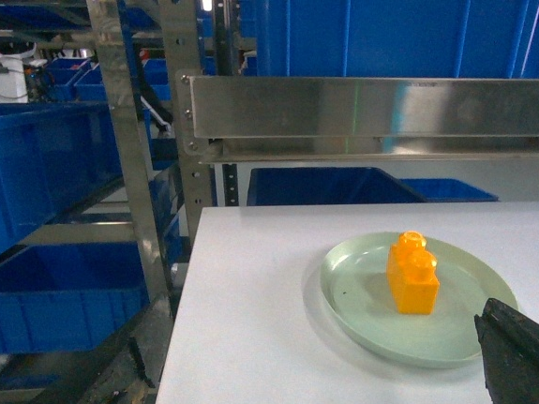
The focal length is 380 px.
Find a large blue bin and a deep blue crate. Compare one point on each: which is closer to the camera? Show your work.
Large blue bin: at (307, 37), depth ≈ 42.4 cm
Deep blue crate: at (342, 178), depth ≈ 105.2 cm
Comparison: 42.4 < 105.2
Closer to the camera: large blue bin
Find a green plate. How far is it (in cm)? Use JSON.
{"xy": [439, 339], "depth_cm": 32.4}
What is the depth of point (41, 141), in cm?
56.3
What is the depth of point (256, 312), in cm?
35.5
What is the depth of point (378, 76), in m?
0.45
